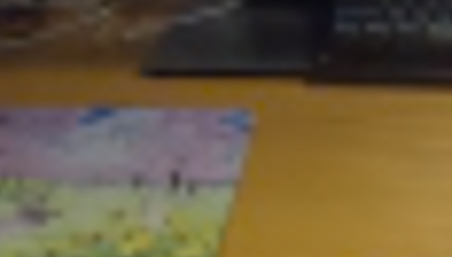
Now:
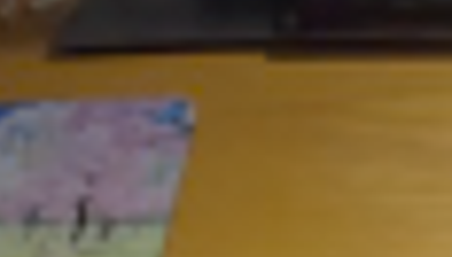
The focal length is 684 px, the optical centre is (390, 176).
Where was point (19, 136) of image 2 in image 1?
[122, 129]
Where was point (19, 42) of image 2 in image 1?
[112, 63]
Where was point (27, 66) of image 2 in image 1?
[122, 81]
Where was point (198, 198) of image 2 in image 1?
[257, 173]
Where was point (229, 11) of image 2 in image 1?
[279, 50]
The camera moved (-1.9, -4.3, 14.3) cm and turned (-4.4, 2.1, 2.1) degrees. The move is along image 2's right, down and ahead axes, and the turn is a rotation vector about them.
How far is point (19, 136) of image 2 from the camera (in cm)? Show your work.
In image 1: (122, 129)
Lens distortion: too large to triangulate
Depth ~ 33.3 cm
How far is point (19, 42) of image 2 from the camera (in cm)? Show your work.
In image 1: (112, 63)
Lens distortion: too large to triangulate
Depth ~ 42.0 cm
